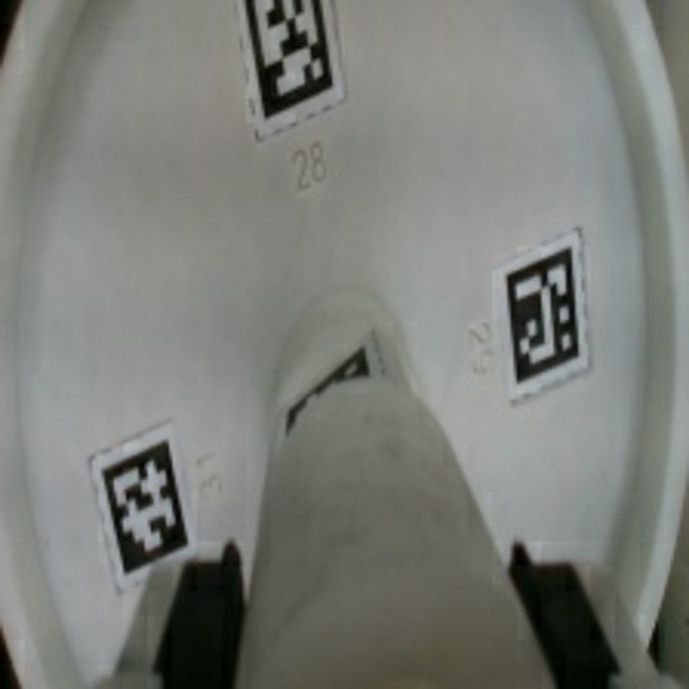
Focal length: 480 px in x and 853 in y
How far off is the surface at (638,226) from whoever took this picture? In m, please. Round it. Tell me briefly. About 0.14 metres.
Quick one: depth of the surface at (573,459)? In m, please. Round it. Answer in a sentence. The camera is 0.15 metres from the surface at (573,459).
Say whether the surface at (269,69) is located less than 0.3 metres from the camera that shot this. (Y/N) Y
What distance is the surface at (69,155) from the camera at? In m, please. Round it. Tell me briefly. About 0.13 metres.
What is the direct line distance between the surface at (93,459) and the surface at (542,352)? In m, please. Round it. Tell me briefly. Close to 0.13 metres.
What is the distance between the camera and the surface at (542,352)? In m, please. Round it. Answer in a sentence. It's 0.14 metres away.
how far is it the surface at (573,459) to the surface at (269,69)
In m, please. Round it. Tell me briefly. About 0.11 metres apart.
